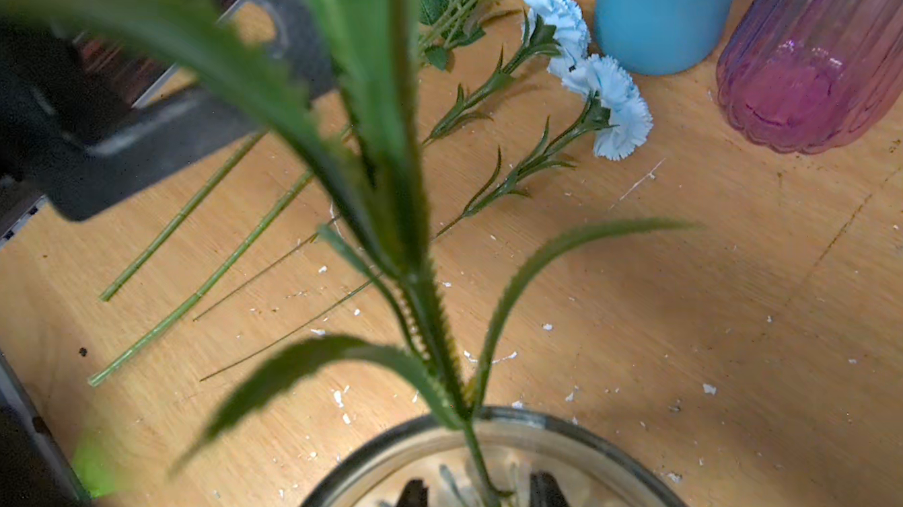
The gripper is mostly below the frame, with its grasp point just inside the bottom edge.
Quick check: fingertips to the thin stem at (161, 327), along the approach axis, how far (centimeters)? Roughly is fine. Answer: About 23 centimeters
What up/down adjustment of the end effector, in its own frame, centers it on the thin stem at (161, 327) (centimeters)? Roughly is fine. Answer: 13 centimeters down
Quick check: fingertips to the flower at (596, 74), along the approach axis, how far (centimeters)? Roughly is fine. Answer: About 26 centimeters
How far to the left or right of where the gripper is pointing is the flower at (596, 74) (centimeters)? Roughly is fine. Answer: 8 centimeters right
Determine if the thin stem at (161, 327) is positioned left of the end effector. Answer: Yes
